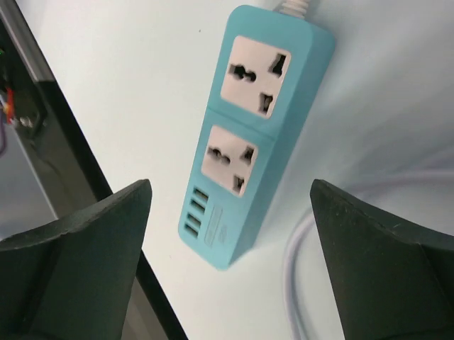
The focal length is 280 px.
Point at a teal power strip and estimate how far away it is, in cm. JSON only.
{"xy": [274, 56], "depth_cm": 13.9}
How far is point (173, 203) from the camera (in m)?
0.26
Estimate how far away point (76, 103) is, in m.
0.32
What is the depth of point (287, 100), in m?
0.14
